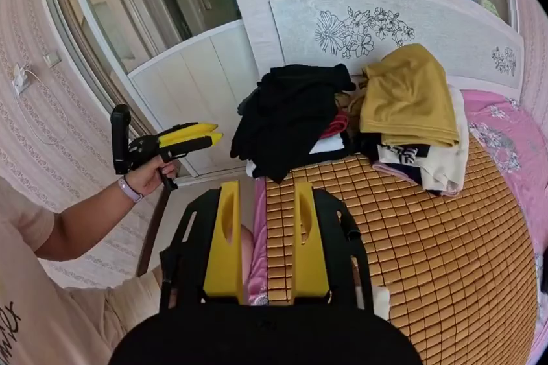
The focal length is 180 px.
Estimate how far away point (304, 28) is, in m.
0.477
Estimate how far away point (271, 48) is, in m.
0.552
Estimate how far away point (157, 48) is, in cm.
60.7
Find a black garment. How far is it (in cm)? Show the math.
Location: (291, 107)
Edge pixels: (257, 90), (320, 134)
Apparent span = √((320 − 257)² + (134 − 90)²) = 77 px
True span ≈ 18.0 cm
Distance = focal length × true span ÷ apparent span = 180 × 18.0 ÷ 77 = 42.1 cm
